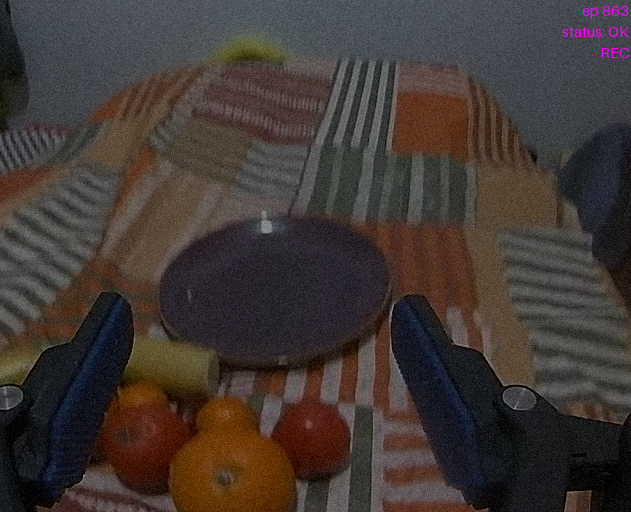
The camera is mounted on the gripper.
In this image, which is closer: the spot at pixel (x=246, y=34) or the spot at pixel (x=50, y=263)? The spot at pixel (x=50, y=263)
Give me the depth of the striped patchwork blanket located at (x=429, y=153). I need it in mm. Approximately 604mm
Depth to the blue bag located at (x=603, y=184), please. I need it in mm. Approximately 1265mm
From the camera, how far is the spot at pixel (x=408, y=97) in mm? Approximately 705mm
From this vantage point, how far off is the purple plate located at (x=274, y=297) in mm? Approximately 389mm
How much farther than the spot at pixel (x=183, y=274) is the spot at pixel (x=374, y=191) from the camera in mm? Approximately 167mm
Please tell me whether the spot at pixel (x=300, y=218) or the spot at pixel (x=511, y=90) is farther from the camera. The spot at pixel (x=511, y=90)
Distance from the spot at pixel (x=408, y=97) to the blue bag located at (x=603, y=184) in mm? Approximately 928mm
